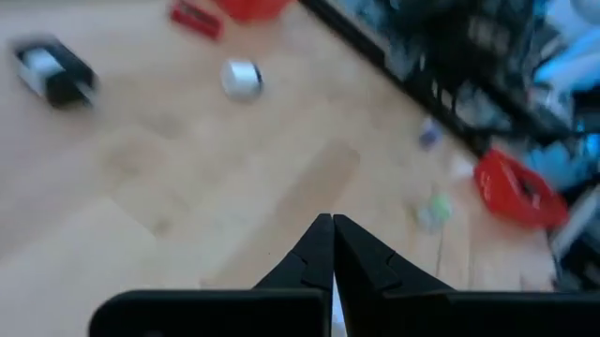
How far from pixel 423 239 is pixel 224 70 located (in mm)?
298

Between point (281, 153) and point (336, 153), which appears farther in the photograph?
point (336, 153)

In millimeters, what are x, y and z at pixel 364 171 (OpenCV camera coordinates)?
(77, 0, 380)

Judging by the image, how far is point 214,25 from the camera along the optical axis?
374 mm

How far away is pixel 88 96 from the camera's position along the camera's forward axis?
221mm

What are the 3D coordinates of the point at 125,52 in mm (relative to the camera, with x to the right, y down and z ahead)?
(-172, -115, 291)

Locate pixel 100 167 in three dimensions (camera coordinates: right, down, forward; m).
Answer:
(-0.145, -0.003, 0.217)

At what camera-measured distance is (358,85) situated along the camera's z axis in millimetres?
518

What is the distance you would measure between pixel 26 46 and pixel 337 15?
54.8cm

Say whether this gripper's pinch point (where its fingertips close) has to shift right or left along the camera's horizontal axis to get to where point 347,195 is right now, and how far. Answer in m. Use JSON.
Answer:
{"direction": "right", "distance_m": 0.040}

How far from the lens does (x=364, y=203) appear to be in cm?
34.3

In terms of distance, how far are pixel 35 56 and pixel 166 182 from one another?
0.120 meters

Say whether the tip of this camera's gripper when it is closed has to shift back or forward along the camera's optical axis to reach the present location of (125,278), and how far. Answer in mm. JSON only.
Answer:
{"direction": "forward", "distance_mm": 75}

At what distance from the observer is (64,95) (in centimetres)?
21.6

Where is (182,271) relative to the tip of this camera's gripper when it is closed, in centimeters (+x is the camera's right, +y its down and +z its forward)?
(-9.1, 4.9, 9.5)

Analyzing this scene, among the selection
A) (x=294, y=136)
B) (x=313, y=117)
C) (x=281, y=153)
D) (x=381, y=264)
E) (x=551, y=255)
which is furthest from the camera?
(x=551, y=255)

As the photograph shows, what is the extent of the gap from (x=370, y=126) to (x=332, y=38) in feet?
0.753

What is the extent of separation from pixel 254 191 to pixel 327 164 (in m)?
0.108

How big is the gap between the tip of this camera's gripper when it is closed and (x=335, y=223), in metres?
0.013

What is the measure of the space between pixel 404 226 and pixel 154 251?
0.269 m

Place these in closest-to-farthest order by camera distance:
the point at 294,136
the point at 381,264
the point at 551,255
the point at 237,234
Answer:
the point at 381,264 → the point at 237,234 → the point at 294,136 → the point at 551,255

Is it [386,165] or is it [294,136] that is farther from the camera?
[386,165]

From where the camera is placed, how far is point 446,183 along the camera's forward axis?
472 millimetres

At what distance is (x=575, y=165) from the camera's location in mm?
577

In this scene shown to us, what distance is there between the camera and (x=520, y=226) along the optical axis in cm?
51.9

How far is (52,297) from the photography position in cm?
16.3

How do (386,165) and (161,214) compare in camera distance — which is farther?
(386,165)
